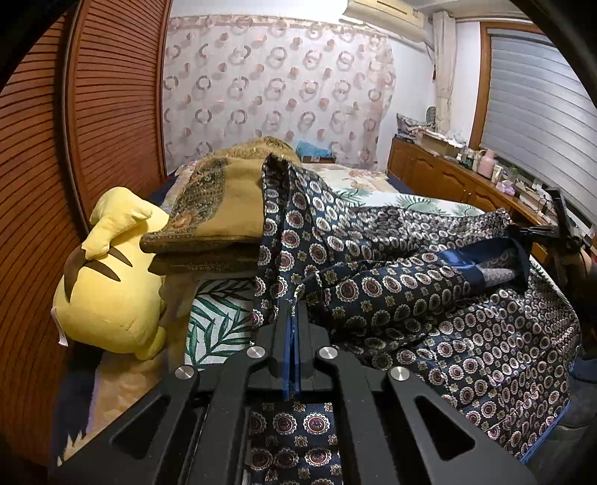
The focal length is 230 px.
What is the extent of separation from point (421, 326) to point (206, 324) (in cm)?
16.0

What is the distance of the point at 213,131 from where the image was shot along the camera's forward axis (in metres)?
1.780

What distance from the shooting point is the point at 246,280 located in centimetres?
20.3

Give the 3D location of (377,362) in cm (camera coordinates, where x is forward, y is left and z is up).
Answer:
(12.8, -5.4, -7.1)

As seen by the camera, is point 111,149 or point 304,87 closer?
point 111,149

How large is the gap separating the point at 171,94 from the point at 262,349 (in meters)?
2.250

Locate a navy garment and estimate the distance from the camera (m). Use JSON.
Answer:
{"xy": [411, 291], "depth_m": 0.139}

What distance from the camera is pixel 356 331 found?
133 millimetres

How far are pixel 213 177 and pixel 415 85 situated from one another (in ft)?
8.565

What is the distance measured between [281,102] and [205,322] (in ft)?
6.880

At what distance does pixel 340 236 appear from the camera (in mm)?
184

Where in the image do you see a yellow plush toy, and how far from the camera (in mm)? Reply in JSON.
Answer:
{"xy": [112, 277], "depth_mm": 301}

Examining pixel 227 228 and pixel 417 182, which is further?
pixel 417 182

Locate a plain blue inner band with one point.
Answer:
(459, 262)

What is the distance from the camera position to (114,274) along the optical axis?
0.307 metres

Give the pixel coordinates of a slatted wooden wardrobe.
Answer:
(75, 112)

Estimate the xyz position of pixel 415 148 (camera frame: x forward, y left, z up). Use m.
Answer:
(1.783, -1.151, 0.964)

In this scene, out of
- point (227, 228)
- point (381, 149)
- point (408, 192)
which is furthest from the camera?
point (381, 149)

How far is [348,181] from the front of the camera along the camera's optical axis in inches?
50.81

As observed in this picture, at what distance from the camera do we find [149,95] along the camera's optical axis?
2.368 ft

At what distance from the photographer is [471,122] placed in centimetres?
139.5
